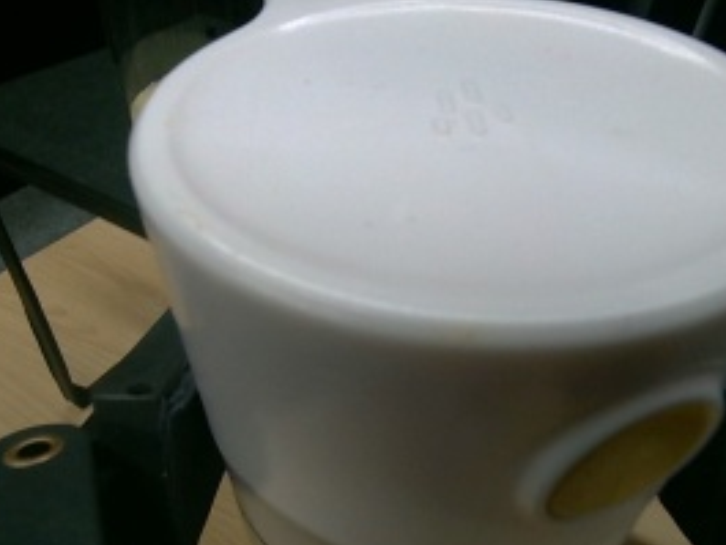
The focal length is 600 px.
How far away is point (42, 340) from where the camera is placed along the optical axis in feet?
1.21

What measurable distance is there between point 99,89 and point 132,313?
22.1 centimetres

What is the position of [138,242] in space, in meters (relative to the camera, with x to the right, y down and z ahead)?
(-0.207, -0.028, 0.550)

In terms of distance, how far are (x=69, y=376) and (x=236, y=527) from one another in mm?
153

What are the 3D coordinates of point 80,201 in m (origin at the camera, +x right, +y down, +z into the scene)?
(-0.117, -0.030, 0.247)

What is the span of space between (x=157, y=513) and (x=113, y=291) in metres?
0.46

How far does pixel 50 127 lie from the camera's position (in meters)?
0.27

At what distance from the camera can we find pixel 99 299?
0.49 m

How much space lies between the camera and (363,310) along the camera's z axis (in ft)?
0.14

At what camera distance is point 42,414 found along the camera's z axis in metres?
0.40

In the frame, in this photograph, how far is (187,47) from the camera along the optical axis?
20.4 cm

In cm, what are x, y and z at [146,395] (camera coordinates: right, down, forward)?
(-2.5, 1.4, 6.9)

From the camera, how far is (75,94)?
301 millimetres

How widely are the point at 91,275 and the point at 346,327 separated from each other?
1.714 feet

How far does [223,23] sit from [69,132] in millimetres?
111

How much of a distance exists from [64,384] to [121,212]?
0.703 feet

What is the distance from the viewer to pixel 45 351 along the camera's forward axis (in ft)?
1.23

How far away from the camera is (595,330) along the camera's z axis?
43mm
